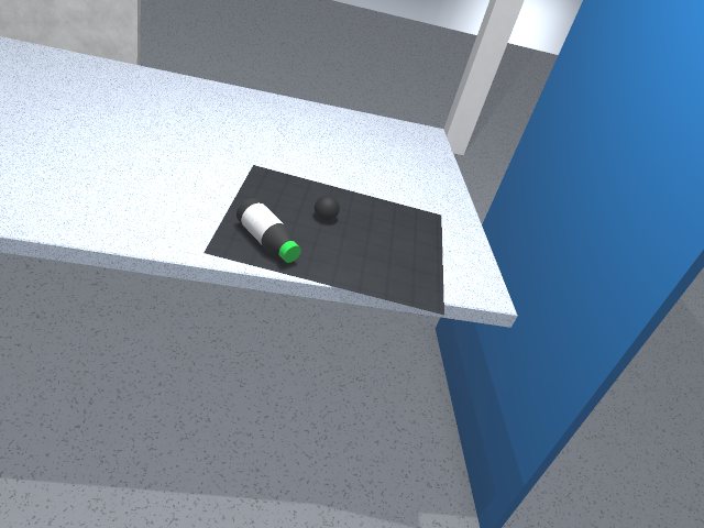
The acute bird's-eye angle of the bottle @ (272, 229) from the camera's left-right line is 50 degrees.
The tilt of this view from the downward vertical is 54 degrees.
